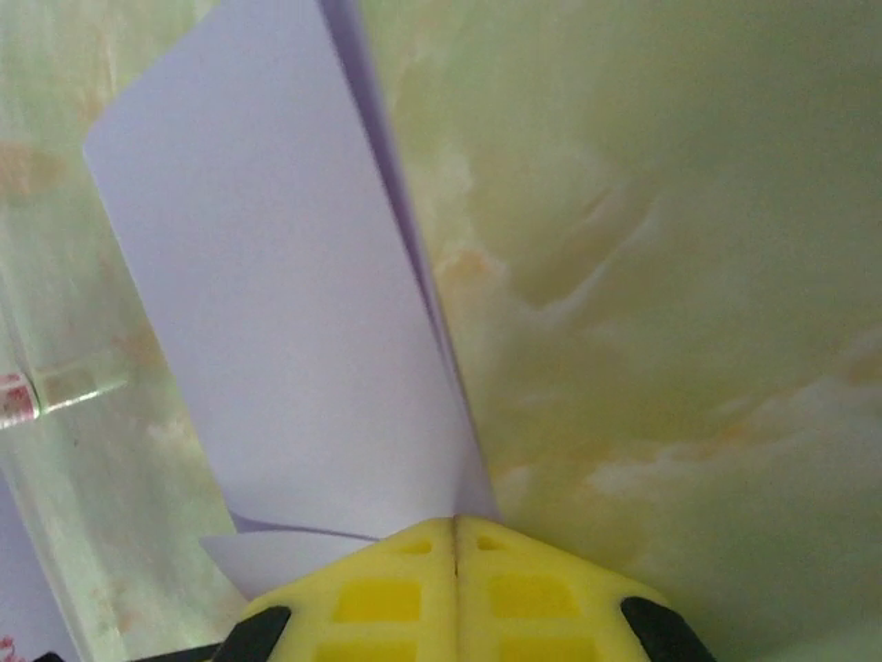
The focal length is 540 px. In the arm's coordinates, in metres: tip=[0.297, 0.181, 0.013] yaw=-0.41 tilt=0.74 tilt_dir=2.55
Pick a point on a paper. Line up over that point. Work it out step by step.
Paper: at (234, 166)
Where the gripper would land: (464, 535)
Offset right in the image ≈ -0.056 m
Offset up in the image ≈ 0.063 m
Image right, in the arm's axes = (cos(yaw), sin(yaw)) = (cos(-0.41), sin(-0.41)) = (0.917, -0.399)
Image up, in the arm's axes = (-sin(yaw), cos(yaw)) = (0.399, 0.917)
Move = offset right × image right + offset up × image up = -0.056 × (0.917, -0.399) + 0.063 × (0.399, 0.917) = (-0.026, 0.080) m
New position = tip + move = (0.297, 0.181) + (-0.026, 0.080) = (0.271, 0.261) m
Length of the move = √((-0.026)² + 0.080²) = 0.084 m
Lined up already (within 0.02 m)? 0.084 ≥ 0.02, so no
